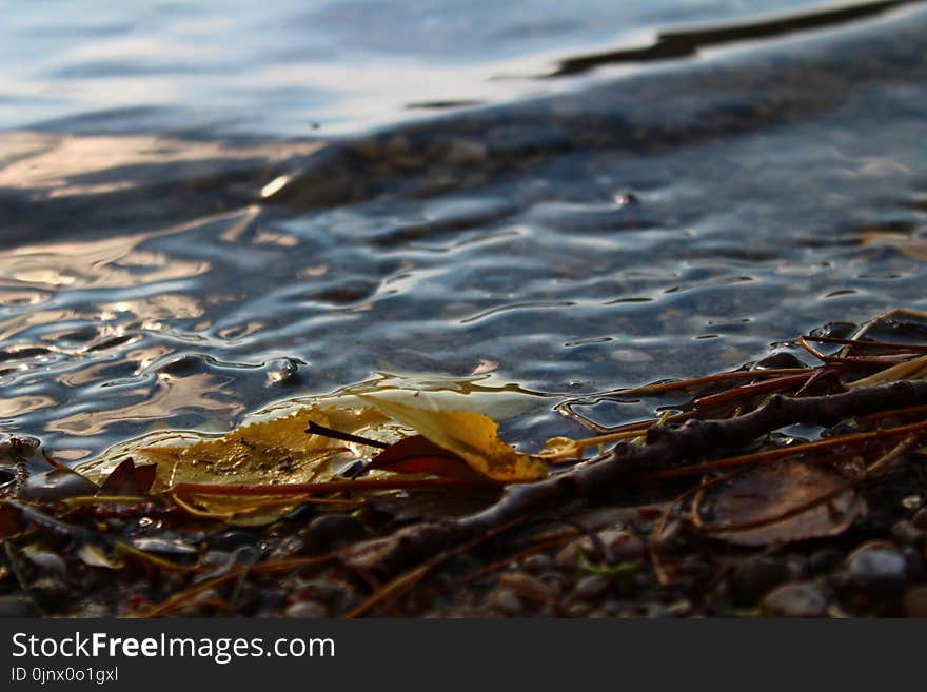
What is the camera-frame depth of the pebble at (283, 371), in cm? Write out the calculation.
Opposite edges: (265, 371), (301, 371)
Actual span parallel to the image plane ≈ 1.8 cm
Apparent span = 301 - 265 = 36 px
Focal length ≈ 2180 px
Distance = focal length * actual span / apparent span = 2180 * 1.8 / 36 = 109.0 cm
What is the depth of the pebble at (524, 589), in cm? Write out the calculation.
Opposite edges: (501, 575), (556, 598)
Actual span parallel to the image plane ≈ 2.3 cm
Apparent span = sqrt((556 - 501)^2 + (598 - 575)^2) = 60 px
Distance = focal length * actual span / apparent span = 2180 * 2.3 / 60 = 83.6 cm
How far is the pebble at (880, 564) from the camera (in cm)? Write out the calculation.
Opposite edges: (844, 566), (908, 566)
Actual span parallel to the image plane ≈ 2.4 cm
Apparent span = 908 - 844 = 64 px
Distance = focal length * actual span / apparent span = 2180 * 2.4 / 64 = 81.8 cm
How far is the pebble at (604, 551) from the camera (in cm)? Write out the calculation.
Opposite edges: (556, 553), (643, 545)
Actual span parallel to the image plane ≈ 3.4 cm
Apparent span = sqrt((643 - 556)^2 + (553 - 545)^2) = 87 px
Distance = focal length * actual span / apparent span = 2180 * 3.4 / 87 = 85.2 cm
